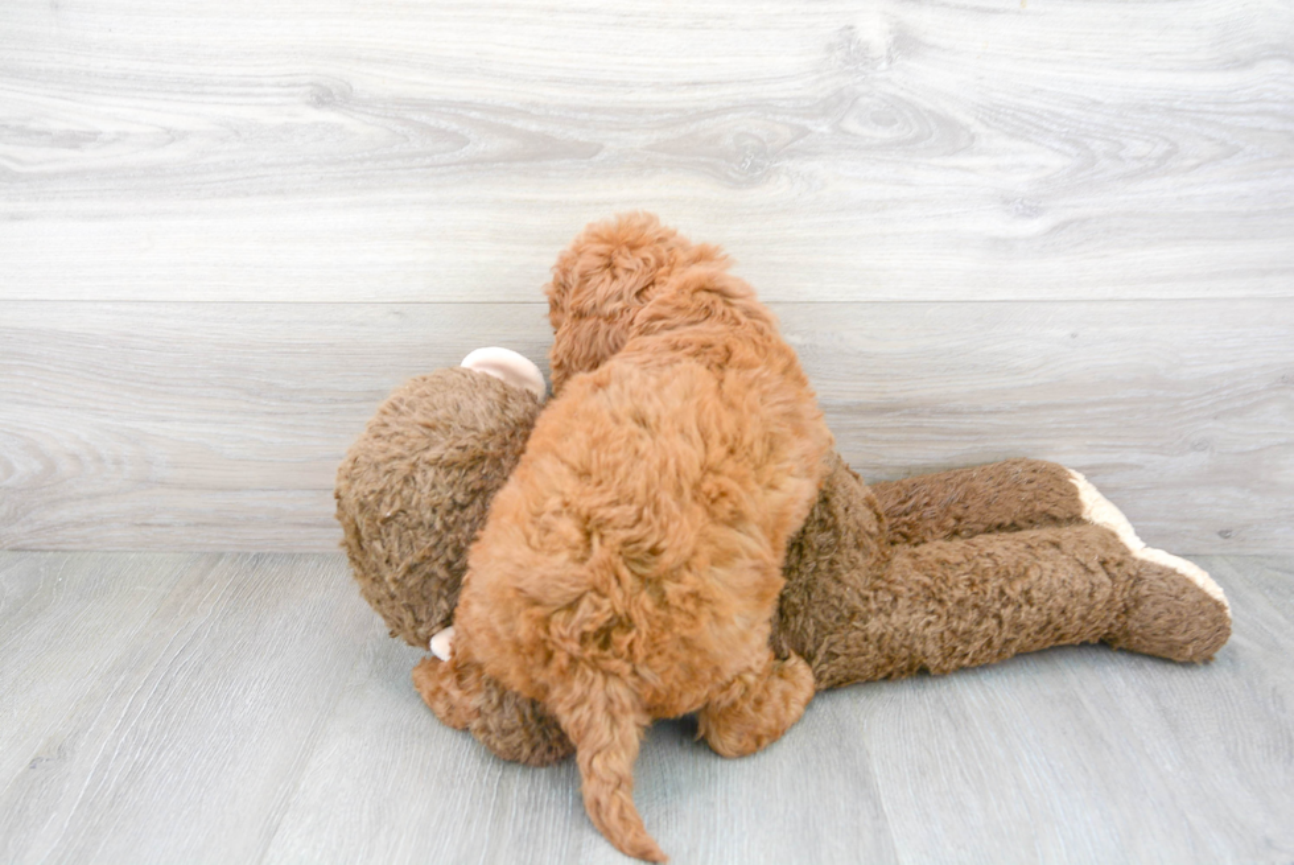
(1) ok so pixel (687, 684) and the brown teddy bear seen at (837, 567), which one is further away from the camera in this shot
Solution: the brown teddy bear seen at (837, 567)
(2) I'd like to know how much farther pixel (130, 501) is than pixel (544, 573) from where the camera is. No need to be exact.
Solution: around 255 millimeters
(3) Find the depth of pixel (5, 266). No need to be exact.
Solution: around 642 millimeters
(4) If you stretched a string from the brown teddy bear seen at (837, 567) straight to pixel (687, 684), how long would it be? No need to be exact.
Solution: around 126 millimeters
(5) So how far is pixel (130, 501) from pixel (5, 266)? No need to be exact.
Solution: around 171 millimeters
